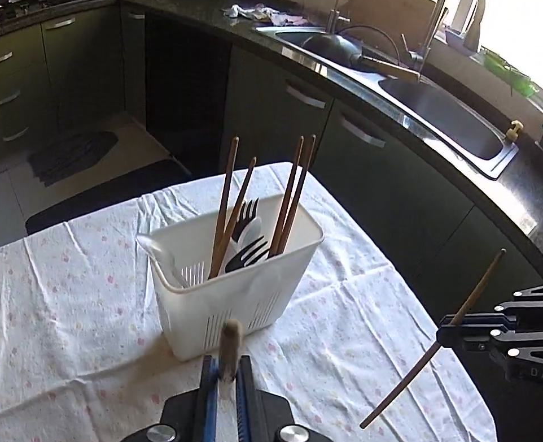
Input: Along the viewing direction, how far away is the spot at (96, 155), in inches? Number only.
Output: 64.4
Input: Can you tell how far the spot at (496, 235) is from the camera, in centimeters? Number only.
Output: 60.4
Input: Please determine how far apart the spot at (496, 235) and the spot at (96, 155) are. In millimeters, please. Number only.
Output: 1748
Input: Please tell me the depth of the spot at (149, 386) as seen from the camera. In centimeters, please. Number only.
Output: 31.7
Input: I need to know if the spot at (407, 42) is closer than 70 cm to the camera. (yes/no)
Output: No
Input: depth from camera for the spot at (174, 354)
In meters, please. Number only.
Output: 0.335
